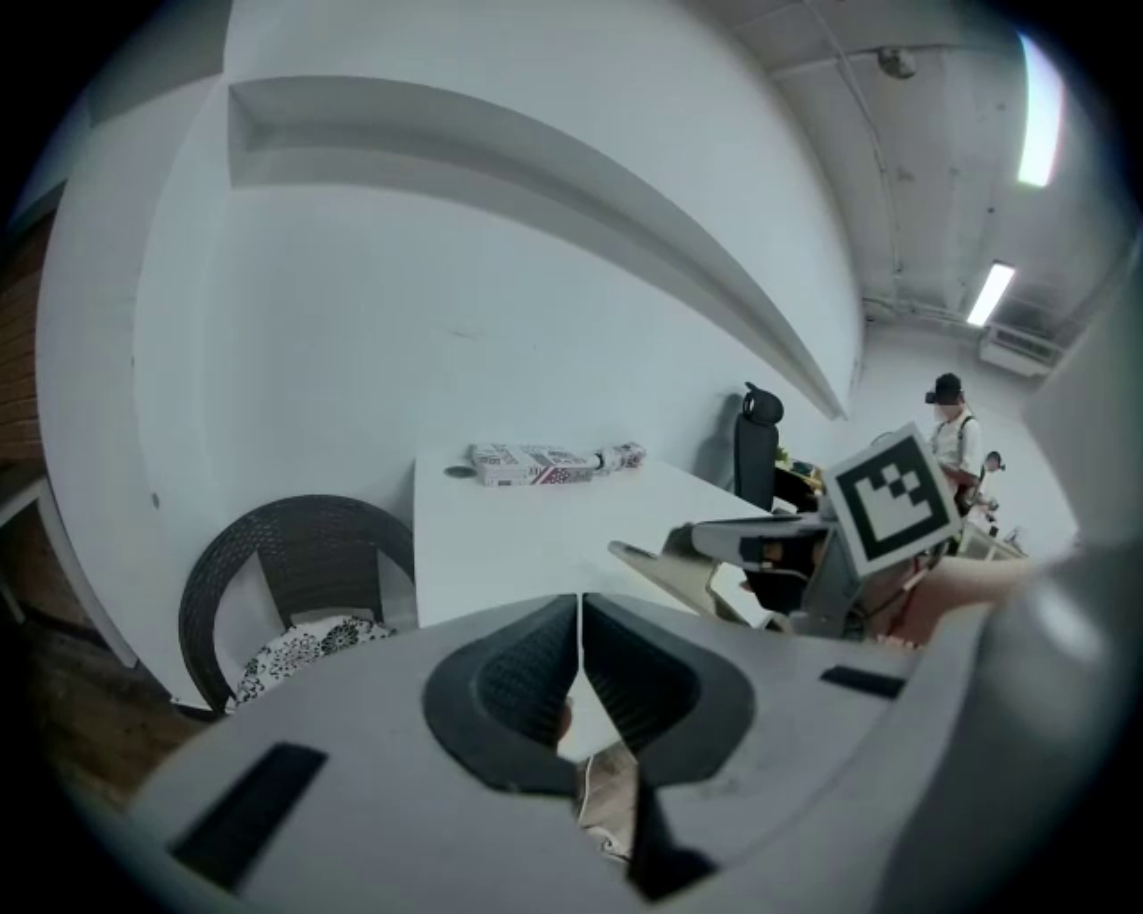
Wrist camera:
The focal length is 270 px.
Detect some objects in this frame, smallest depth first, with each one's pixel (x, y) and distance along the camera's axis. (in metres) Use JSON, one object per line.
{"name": "white patterned box", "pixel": [497, 465], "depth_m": 0.532}
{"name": "black office chair", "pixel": [758, 481], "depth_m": 1.132}

